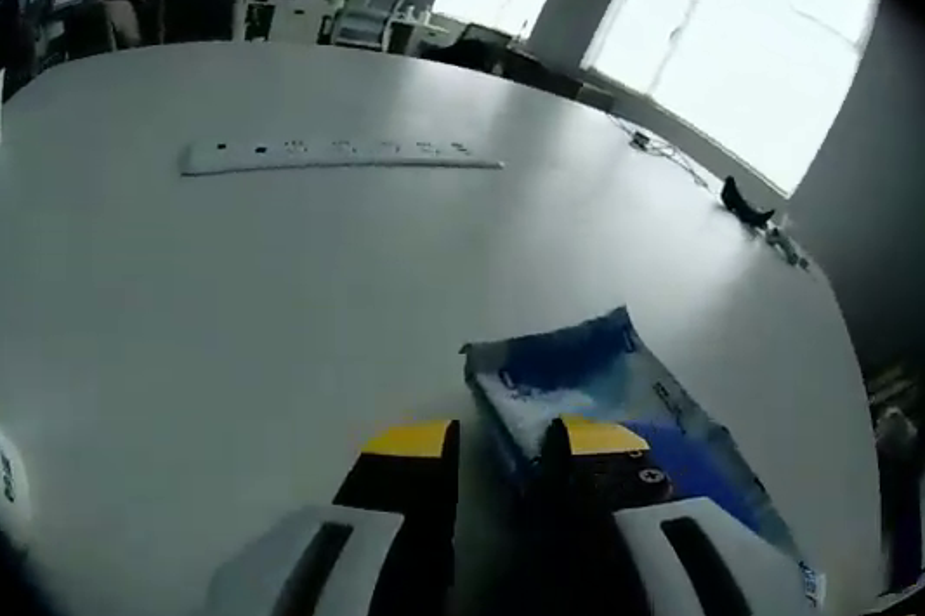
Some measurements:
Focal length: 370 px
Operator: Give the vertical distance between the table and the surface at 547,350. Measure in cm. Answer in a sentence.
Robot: Measured up from the table, the surface at 547,350 is at 2.6 cm.
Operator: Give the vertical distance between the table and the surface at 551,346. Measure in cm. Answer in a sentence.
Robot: Relative to the table, the height of the surface at 551,346 is 2.7 cm.
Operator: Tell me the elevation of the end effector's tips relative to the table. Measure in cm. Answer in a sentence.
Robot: The tool tip's height over the table is 1.6 cm.
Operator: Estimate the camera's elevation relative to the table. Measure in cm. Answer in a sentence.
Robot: The camera is 12.3 cm above the table.
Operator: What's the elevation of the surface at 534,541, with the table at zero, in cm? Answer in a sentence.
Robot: The surface at 534,541 is 0.0 cm above the table.
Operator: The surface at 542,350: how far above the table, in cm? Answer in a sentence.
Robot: Relative to the table, the height of the surface at 542,350 is 2.6 cm.
